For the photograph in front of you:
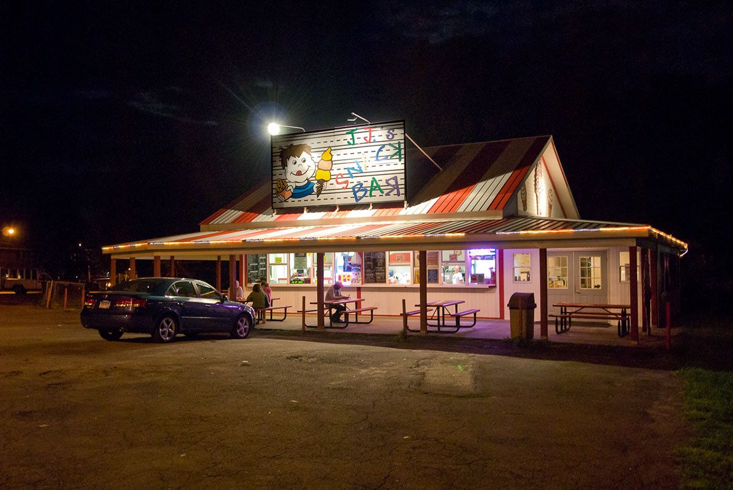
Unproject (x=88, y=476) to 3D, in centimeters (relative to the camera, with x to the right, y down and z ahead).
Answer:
(-217, 182, 457)

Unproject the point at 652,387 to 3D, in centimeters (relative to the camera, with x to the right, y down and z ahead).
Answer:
(400, 200, 816)

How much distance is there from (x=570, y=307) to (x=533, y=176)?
4.43 m

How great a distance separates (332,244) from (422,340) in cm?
344

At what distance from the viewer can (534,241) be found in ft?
42.0

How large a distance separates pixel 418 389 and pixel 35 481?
15.8ft

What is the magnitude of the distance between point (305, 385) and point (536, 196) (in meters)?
13.2

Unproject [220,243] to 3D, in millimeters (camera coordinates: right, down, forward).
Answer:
(-4087, -51, 16391)

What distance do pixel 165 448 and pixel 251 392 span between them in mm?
2458

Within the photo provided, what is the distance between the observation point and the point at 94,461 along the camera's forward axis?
195 inches

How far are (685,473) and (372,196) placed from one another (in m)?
14.9

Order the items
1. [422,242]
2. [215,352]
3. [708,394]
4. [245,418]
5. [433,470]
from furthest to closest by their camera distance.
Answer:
1. [422,242]
2. [215,352]
3. [708,394]
4. [245,418]
5. [433,470]

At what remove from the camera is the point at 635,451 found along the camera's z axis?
5.32 metres

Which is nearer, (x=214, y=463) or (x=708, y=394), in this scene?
(x=214, y=463)

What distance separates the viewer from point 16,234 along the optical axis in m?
61.7

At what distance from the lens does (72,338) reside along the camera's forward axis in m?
13.8

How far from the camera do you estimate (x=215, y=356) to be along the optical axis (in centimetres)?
1092

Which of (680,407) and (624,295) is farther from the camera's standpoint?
(624,295)

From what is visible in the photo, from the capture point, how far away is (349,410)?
684 cm

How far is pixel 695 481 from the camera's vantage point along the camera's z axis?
14.9ft

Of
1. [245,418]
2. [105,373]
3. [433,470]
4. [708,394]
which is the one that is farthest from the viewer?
[105,373]

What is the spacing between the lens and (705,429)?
5992 millimetres

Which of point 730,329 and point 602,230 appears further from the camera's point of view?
point 730,329
